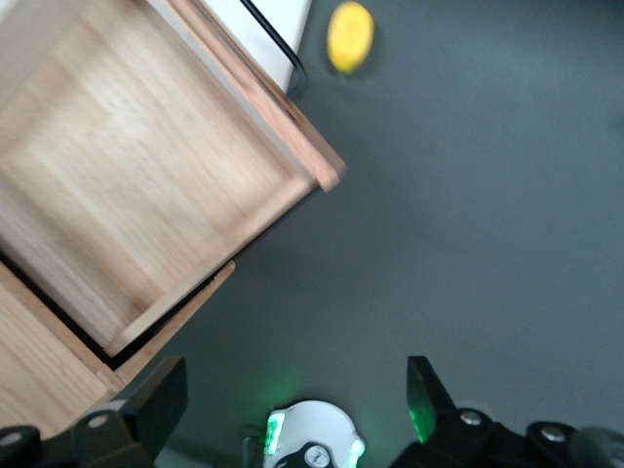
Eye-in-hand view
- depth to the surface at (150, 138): 36.6 centimetres
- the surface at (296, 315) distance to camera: 65.7 centimetres
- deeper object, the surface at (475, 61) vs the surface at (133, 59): the surface at (475, 61)
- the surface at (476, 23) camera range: 49.9 centimetres
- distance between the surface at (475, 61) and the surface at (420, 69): 7.3 centimetres
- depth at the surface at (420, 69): 52.3 centimetres
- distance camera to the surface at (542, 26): 48.9 centimetres
